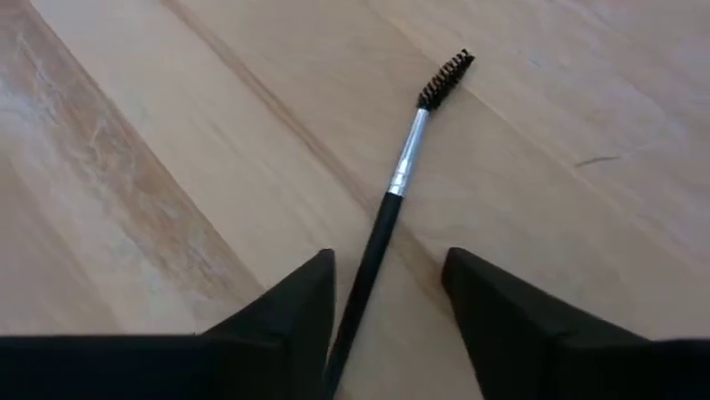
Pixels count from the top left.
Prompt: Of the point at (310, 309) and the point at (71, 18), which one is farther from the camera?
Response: The point at (71, 18)

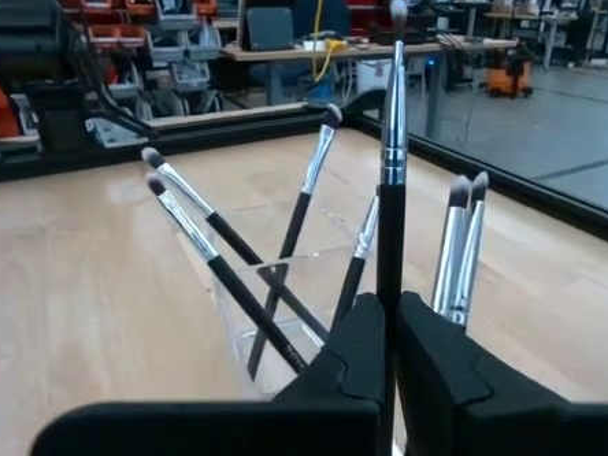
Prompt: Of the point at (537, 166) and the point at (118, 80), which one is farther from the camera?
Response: The point at (537, 166)

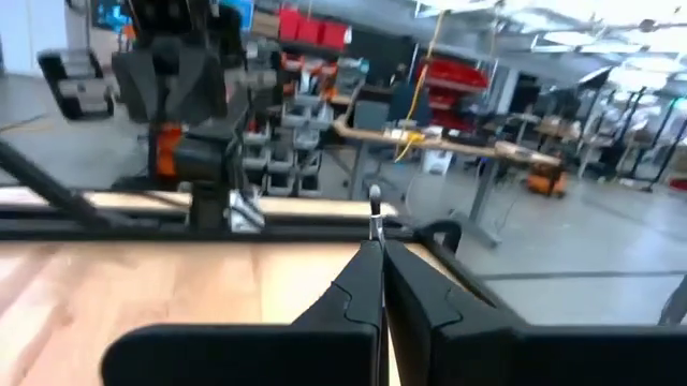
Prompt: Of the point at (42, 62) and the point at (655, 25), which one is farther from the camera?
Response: The point at (655, 25)

